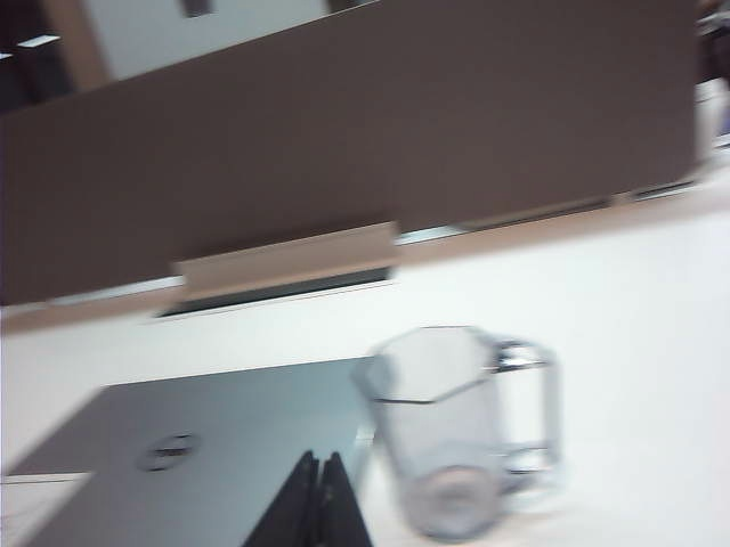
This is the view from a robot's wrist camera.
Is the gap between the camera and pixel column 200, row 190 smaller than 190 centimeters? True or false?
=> true
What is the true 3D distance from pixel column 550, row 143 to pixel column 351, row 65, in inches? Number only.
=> 11.4
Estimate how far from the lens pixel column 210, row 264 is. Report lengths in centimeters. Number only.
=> 84.3
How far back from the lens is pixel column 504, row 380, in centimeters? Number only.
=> 42.8
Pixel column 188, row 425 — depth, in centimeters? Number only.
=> 44.5
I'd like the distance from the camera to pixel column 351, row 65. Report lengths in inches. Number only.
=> 27.6
